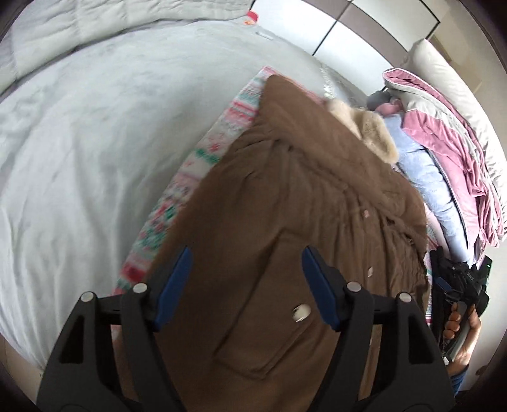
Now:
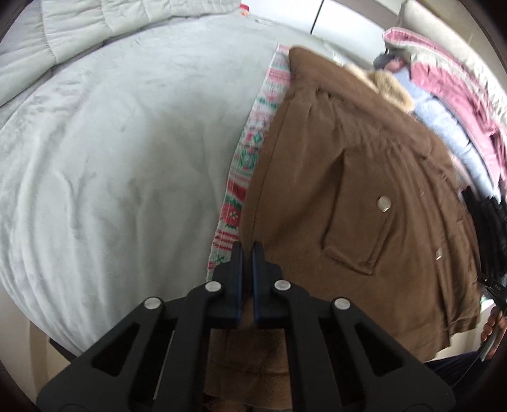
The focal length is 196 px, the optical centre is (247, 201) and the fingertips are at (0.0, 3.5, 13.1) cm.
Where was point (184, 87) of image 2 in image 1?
[125, 124]
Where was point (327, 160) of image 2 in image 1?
[251, 251]
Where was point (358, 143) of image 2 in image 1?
[304, 217]
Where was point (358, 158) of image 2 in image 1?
[293, 247]
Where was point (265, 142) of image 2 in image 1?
[177, 218]
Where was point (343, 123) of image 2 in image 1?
[291, 191]
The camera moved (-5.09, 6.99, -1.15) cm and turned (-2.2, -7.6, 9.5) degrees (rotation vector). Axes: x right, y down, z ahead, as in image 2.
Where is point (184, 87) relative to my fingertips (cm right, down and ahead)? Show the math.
Same point in image 1: (125, 124)
Lens distortion: too large to triangulate
Estimated depth ≈ 20.7 cm
Right of the camera ≈ -7.8 cm
Down from the camera ≈ -14.3 cm
Offset = (right, down, depth) − fingertips = (-7.8, -14.3, 20.7) − (0.0, 3.5, 13.1) = (-7.8, -17.8, 7.6) cm
Would the fingertips close on that exact spot? no
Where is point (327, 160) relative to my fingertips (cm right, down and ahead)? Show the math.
Same point in image 1: (251, 251)
Lens distortion: small
With the camera's turn undone = (251, 251) rotated by (2.2, 7.6, -9.5) degrees = (285, 240)
Disparity in y = 240 − 160 = 80 px
Pixels from centre = 240 − 201 = 39 px
Depth = (focal length × move down − pixels from centre × move ahead) / disparity = (196 × 6.99 − 39 × (-1.15)) / 80 = (1370.04 − (-44.85)) / 80 = 1414.89 / 80 = 17.7 cm
Right of the camera ≈ 7.8 cm
Down from the camera ≈ -4.0 cm
Offset = (right, down, depth) − fingertips = (7.8, -4.0, 17.7) − (0.0, 3.5, 13.1) = (7.8, -7.5, 4.6) cm
Would the fingertips close on that exact spot? no
